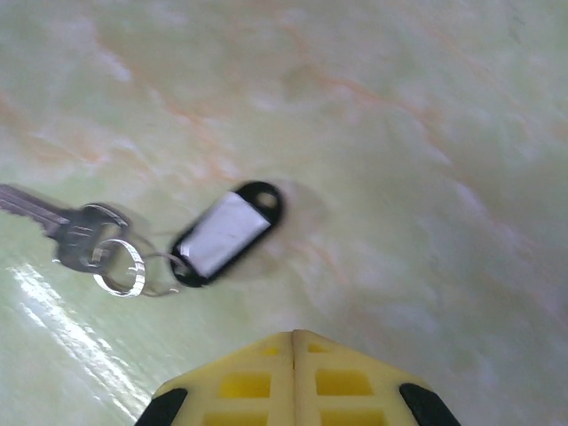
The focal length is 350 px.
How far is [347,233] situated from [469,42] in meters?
0.10

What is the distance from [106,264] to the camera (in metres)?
0.12

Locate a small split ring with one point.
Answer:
[120,270]

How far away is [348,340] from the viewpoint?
128 millimetres

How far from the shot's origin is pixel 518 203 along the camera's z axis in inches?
5.60

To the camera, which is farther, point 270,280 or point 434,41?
point 434,41

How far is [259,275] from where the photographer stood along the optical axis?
129 mm

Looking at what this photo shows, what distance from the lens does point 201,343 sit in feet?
0.41

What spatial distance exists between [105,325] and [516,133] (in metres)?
0.18

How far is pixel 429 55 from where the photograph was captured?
0.491 feet

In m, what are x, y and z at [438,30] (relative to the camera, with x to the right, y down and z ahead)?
(0.068, -0.081, 0.152)

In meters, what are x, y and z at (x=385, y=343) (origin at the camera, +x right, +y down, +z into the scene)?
(0.037, 0.049, 0.129)

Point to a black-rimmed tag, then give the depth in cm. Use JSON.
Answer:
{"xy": [228, 232], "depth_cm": 13.1}

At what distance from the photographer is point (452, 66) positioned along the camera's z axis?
150mm

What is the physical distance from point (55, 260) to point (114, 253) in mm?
21

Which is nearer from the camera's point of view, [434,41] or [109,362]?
[109,362]

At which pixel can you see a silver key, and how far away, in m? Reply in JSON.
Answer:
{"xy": [75, 238], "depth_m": 0.126}

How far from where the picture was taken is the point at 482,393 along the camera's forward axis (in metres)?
0.13
